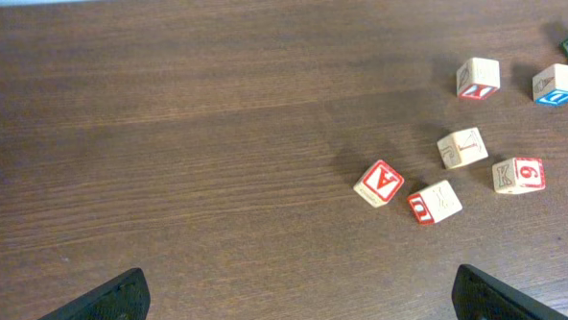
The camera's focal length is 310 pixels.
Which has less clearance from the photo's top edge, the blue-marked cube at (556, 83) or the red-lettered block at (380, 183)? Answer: the blue-marked cube
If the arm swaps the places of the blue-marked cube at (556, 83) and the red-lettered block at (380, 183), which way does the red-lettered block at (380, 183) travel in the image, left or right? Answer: right
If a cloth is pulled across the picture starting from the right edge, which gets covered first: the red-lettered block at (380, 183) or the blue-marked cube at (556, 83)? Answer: the blue-marked cube
